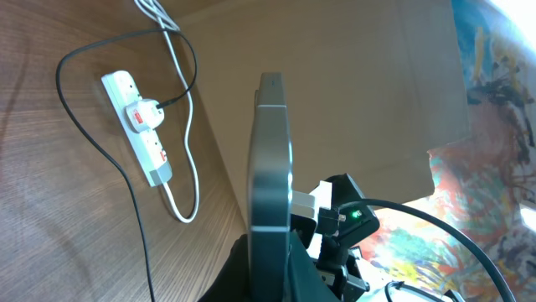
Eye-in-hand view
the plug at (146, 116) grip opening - 2in
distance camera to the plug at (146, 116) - 17in
